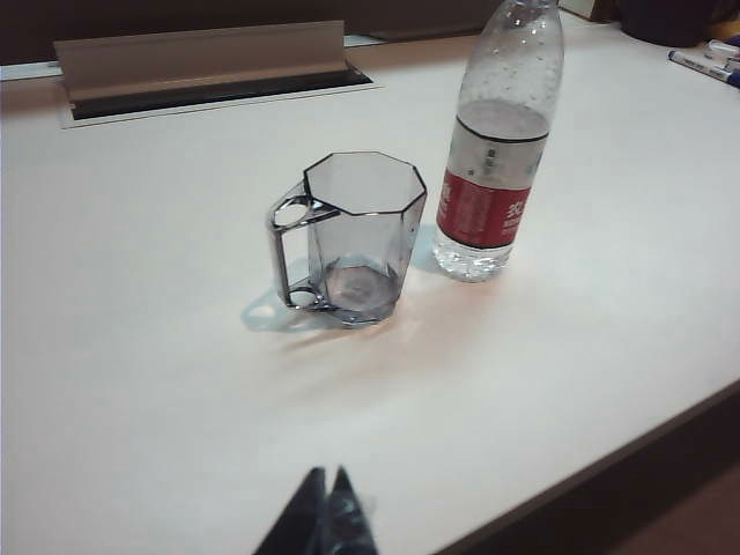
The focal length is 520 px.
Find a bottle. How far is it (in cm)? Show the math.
Position in the image: (510, 86)
Endpoints: (455, 129), (543, 147)
Size in the image = sqrt((543 - 455)^2 + (147 - 129)^2) = 90 px
True size ≈ 6.4 cm
Distance from the camera = focal length * true size / size in the image = 520 * 6.4 / 90 = 37.0 cm
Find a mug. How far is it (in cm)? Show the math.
Position in the image: (363, 199)
Endpoints: (317, 310), (363, 151)
Size in the image = sqrt((363 - 317)^2 + (310 - 151)^2) = 166 px
True size ≈ 11.7 cm
Distance from the camera = focal length * true size / size in the image = 520 * 11.7 / 166 = 36.7 cm
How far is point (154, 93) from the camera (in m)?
0.661
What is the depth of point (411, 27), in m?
0.880
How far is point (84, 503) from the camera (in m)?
0.277
